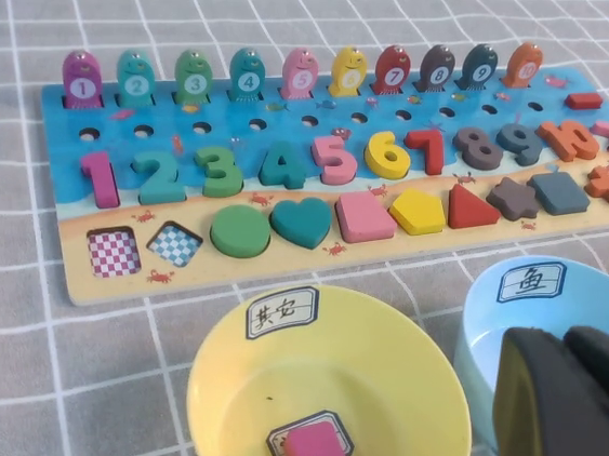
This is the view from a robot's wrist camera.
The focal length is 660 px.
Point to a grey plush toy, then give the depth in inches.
No grey plush toy in this image.
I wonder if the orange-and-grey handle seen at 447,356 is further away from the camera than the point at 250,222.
Not visible.
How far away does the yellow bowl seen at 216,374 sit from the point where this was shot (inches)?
11.5
